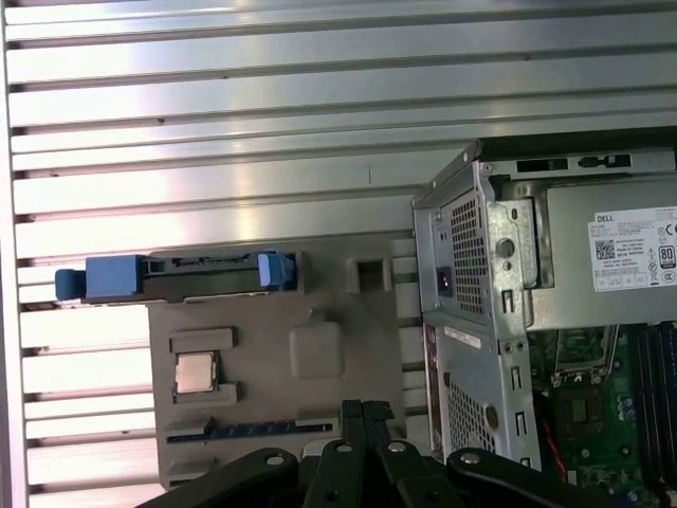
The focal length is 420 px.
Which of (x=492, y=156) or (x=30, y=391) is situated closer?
(x=492, y=156)

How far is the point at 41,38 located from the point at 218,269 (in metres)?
0.337

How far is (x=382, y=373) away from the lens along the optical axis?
37.0cm

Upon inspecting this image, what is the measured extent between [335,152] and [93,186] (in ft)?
0.729

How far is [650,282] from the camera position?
0.223 metres

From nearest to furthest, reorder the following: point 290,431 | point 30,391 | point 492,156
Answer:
point 492,156 < point 290,431 < point 30,391

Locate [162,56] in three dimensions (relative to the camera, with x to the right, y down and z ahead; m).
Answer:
(-0.160, -0.187, 0.384)

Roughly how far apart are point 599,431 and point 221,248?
1.203ft

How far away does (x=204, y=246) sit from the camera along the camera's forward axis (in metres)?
0.378

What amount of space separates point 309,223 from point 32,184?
25.4cm

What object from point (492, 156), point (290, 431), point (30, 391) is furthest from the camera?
point (30, 391)

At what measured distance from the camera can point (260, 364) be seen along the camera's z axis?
1.198ft

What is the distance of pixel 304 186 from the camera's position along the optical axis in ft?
1.252

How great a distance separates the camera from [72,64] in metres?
0.382

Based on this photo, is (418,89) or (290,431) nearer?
(290,431)

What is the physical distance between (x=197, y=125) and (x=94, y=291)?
0.717 feet

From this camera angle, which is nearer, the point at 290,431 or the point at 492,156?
the point at 492,156

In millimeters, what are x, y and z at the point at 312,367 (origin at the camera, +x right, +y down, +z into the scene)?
(-13, 60, 230)

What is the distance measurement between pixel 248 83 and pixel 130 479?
0.372m

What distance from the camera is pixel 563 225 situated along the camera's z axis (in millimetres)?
223

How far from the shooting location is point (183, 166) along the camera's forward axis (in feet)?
1.252

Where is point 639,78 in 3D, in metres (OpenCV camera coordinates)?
(0.288, -0.171, 0.394)

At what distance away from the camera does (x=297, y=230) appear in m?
0.379
